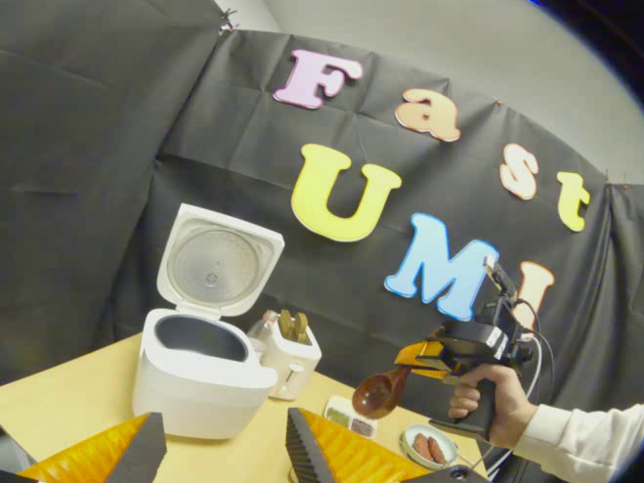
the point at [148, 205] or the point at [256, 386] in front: The point at [256, 386].
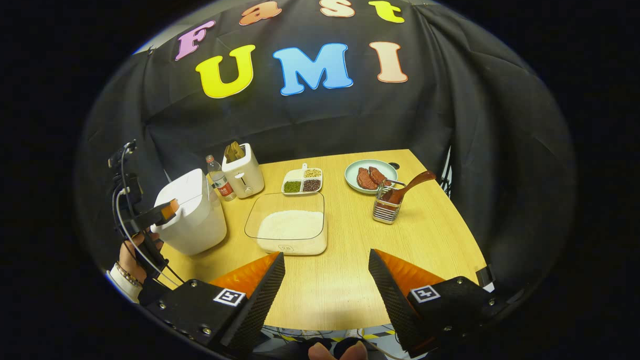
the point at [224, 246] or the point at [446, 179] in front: The point at [224, 246].
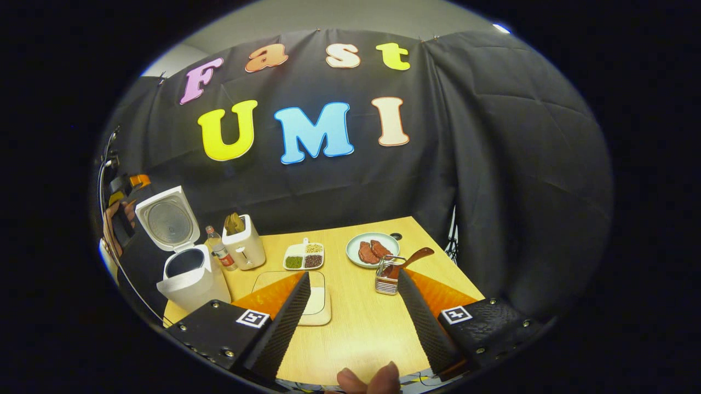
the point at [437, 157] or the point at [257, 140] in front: The point at [257, 140].
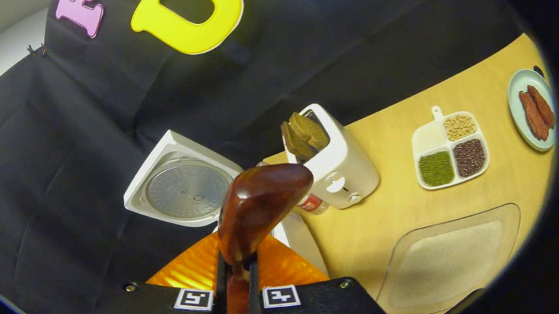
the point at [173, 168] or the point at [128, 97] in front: The point at [173, 168].
